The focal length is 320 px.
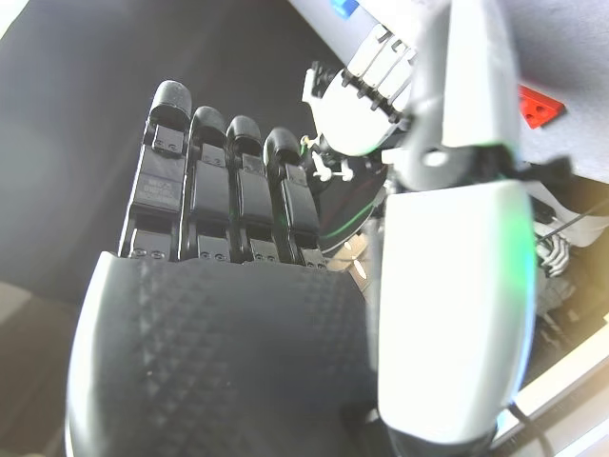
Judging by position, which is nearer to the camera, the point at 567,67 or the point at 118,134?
the point at 567,67

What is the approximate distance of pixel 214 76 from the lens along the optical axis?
0.773m

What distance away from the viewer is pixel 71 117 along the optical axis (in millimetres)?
709

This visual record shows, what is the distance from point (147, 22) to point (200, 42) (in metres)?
0.113

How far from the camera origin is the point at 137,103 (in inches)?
29.27

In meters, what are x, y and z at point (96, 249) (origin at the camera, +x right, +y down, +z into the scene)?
(-0.642, -0.003, 0.921)

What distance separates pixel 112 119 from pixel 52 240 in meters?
0.390

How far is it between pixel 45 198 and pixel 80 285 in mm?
304

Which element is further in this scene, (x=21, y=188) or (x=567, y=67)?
(x=21, y=188)

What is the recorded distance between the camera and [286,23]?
0.764m

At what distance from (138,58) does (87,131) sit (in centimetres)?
21.2

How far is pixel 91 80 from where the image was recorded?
2.249 feet

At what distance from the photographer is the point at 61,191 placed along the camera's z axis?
2.600 feet

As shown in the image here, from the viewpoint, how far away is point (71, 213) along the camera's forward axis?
0.833 meters

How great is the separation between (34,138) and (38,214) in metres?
0.206

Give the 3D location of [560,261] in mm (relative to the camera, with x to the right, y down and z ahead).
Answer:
(837, 36, 1058)

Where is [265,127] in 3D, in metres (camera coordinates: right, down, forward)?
(-0.136, -0.343, 0.879)

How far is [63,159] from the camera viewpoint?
29.56 inches

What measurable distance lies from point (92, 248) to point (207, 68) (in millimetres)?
606

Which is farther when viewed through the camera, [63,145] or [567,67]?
[63,145]

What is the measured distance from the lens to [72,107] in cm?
69.9
